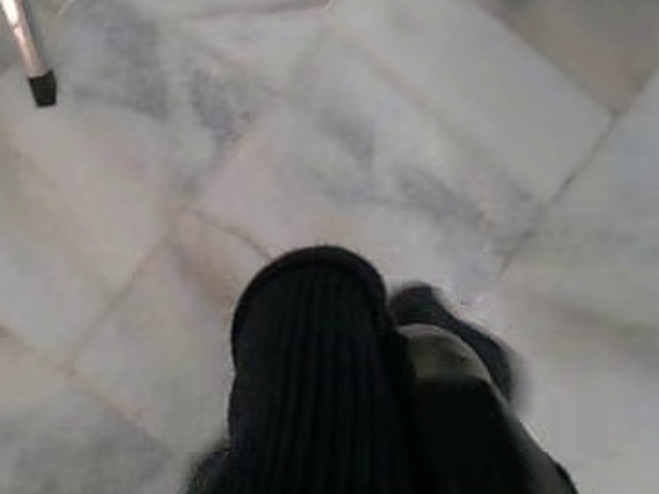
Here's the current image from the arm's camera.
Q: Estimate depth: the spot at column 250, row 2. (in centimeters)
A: approx. 80.7 centimeters
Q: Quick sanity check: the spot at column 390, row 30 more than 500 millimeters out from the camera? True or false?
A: true
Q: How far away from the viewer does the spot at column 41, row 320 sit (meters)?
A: approx. 0.697 meters
